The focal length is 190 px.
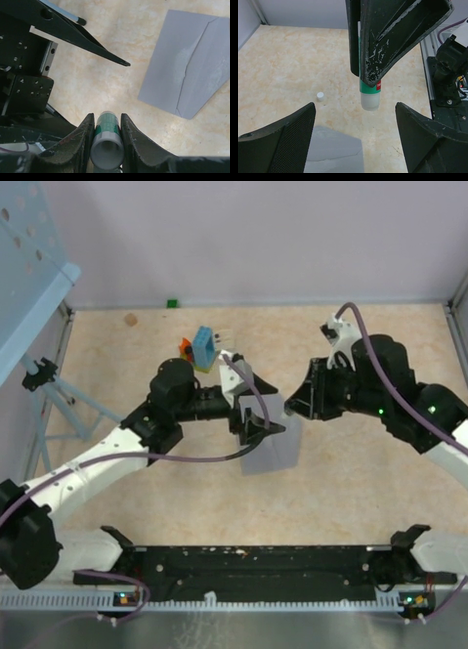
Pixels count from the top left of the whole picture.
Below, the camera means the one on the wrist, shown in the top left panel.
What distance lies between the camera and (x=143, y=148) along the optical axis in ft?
0.26

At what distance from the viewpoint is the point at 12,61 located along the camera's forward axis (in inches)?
6.35

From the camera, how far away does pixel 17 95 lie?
17.9 cm

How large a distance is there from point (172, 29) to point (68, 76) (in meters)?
0.32

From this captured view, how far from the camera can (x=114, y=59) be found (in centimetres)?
16.8

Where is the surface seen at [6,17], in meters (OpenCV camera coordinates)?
(-0.084, -0.053, 0.143)

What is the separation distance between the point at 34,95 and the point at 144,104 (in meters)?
0.29

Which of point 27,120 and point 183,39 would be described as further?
point 183,39

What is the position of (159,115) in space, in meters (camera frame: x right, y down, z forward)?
(0.100, 0.066, 0.419)

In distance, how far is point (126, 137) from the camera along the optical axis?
9.3 centimetres

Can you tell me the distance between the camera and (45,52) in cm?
19.8

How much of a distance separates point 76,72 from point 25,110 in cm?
36.1

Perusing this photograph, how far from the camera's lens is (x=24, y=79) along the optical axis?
178mm

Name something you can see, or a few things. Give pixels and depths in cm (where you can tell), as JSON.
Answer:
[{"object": "grey envelope", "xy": [190, 68], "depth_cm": 39.5}, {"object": "glue stick", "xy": [107, 143]}]

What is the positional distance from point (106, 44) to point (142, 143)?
1.454 feet

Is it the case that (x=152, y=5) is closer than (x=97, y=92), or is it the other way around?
(x=152, y=5)

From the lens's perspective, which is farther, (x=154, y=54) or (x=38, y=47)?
(x=154, y=54)

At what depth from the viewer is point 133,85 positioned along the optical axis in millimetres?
456
